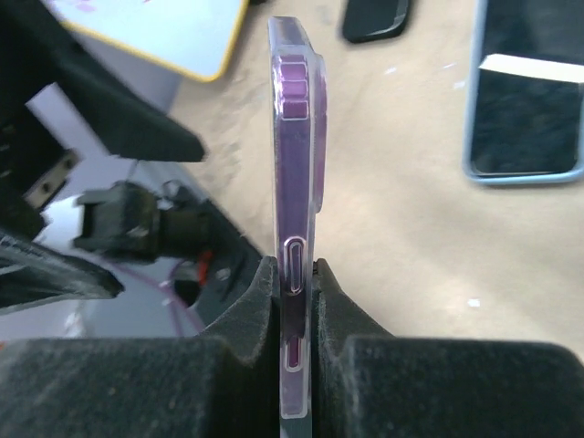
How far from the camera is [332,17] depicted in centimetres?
41.5

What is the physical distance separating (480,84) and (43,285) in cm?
29.1

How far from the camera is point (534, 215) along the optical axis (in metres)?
0.252

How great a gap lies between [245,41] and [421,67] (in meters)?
0.288

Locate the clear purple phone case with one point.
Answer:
[293,137]

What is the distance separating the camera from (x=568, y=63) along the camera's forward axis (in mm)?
238

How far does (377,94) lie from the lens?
0.359 m

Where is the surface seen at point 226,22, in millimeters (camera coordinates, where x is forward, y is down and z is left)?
(510, -251, 83)

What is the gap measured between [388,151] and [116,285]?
25.1 cm

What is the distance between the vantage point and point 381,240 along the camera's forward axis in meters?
0.335

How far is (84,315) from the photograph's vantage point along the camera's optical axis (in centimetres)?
82.1

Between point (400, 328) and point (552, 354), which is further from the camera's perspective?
point (400, 328)

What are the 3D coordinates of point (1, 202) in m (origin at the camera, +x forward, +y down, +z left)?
(0.195, -0.008, 0.142)

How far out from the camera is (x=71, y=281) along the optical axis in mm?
160

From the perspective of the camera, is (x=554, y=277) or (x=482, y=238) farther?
(x=482, y=238)

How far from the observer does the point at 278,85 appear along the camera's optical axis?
8.6 centimetres

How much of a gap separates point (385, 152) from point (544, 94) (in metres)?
0.127

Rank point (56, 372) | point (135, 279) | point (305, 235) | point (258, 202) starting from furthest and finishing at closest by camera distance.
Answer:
point (135, 279), point (258, 202), point (305, 235), point (56, 372)
